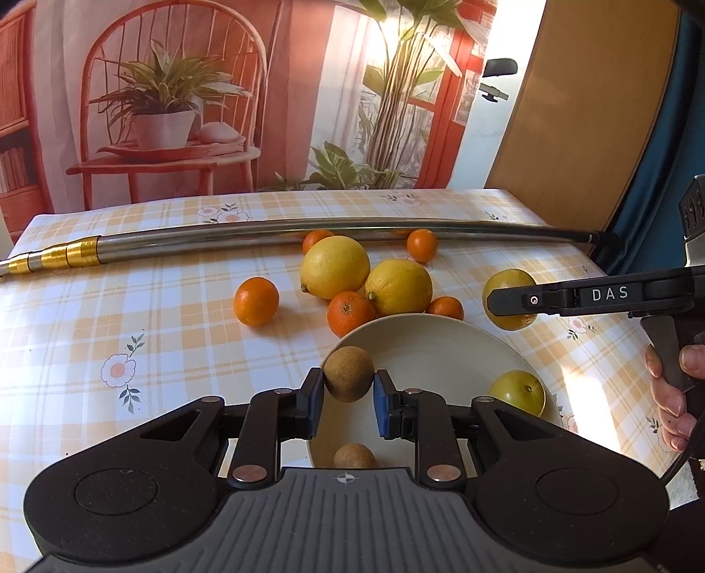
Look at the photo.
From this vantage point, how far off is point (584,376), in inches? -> It's 11.1 in away.
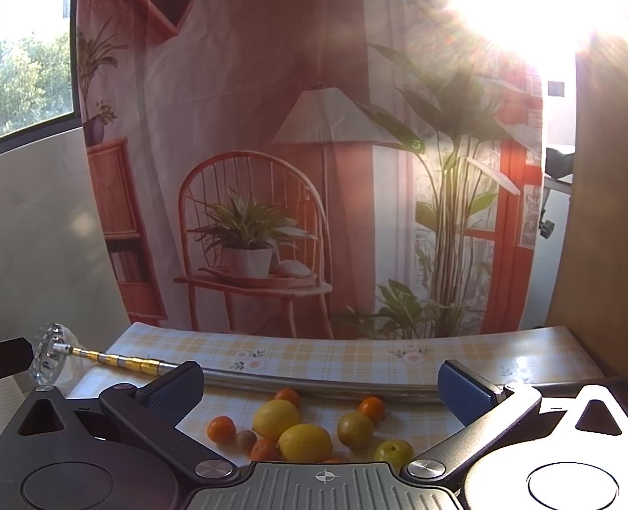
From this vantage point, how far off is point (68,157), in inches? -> It's 42.0 in away.
